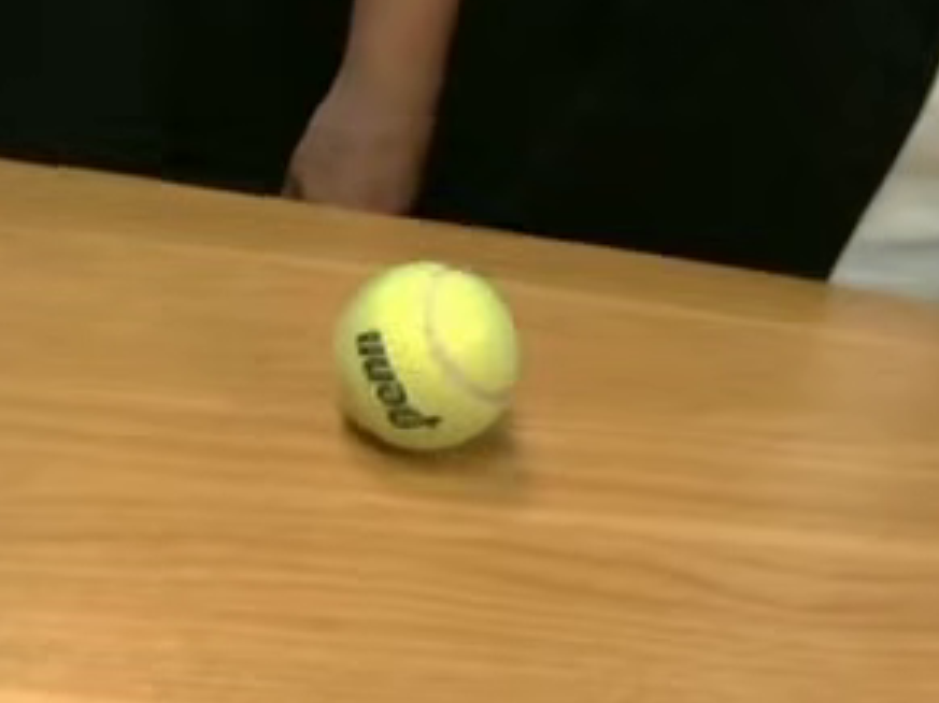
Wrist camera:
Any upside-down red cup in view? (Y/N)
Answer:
N
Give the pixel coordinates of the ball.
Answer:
430,349
